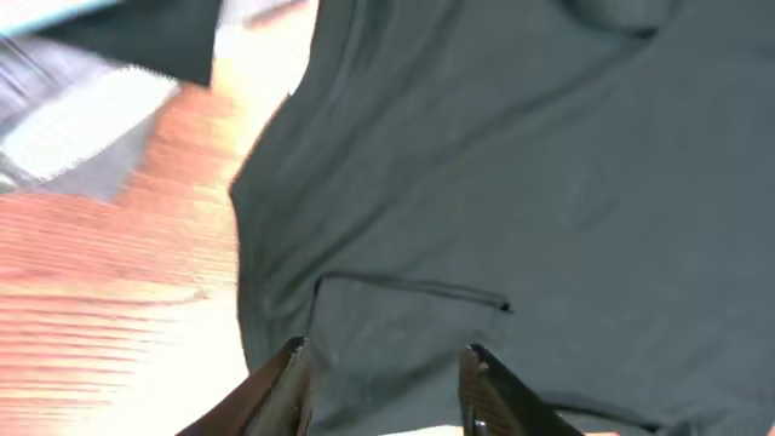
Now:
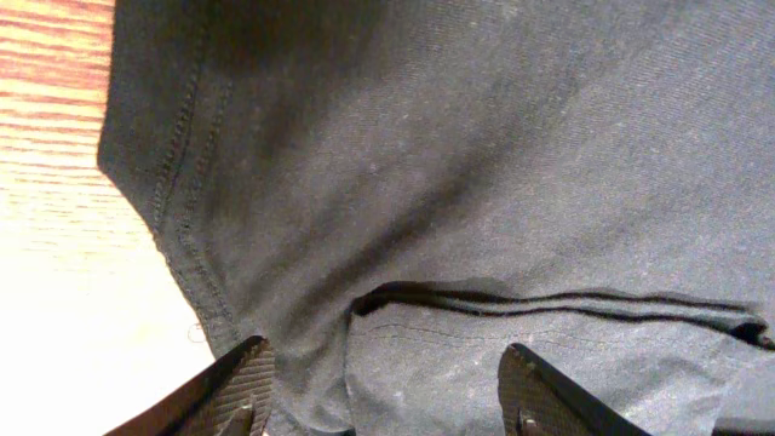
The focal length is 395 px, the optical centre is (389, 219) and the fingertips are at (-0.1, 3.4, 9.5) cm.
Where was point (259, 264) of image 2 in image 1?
[281, 249]
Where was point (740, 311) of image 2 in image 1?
[498, 297]
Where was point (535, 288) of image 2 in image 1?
[406, 274]
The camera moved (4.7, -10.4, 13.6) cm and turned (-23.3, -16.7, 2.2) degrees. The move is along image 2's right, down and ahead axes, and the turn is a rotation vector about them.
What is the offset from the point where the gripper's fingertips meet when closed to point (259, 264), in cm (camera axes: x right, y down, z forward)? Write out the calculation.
Match in image 1: (281, 249)
Lens distortion: small
With the camera's turn undone = (281, 249) rotated by (23.3, 16.7, -2.2) degrees = (396, 86)
Disparity in y = 86 - 264 = -178 px
Pixels from centre = 86 - 219 = -133 px
Depth = (focal length * move down - pixels from centre * move ahead) / disparity = (395 * (-10.4) - (-133) * 13.6) / (-178) = (-4108 - (-1808.8)) / (-178) = -2299.2 / (-178) = 12.9 cm
Right of the camera = (x - centre x) * depth / focal length = (259 - 389) * 12.9 / 395 = -4.2 cm
Down from the camera = (y - centre y) * depth / focal length = (264 - 219) * 12.9 / 395 = 1.5 cm
Offset = (right, down, depth) - fingertips = (-4.2, 1.5, 12.9) - (-0.1, 3.4, 9.5) = (-4.1, -1.9, 3.4) cm
Is that point where the fingertips would close? no
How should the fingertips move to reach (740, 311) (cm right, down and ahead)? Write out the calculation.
Match in image 1: (498, 297)
Lens distortion: small
With the camera's turn undone = (498, 297) rotated by (23.3, 16.7, -2.2) degrees = (640, 125)
Disparity in y = 125 - 311 = -186 px
Pixels from centre = 125 - 219 = -94 px
Depth = (focal length * move down - pixels from centre * move ahead) / disparity = (395 * (-10.4) - (-94) * 13.6) / (-186) = (-4108 - (-1278.4)) / (-186) = -2829.6 / (-186) = 15.2 cm
Right of the camera ≈ 13.7 cm
Down from the camera ≈ 3.6 cm
Offset = (right, down, depth) - fingertips = (13.7, 3.6, 15.2) - (-0.1, 3.4, 9.5) = (13.8, 0.2, 5.7) cm
Is that point where the fingertips would close? no
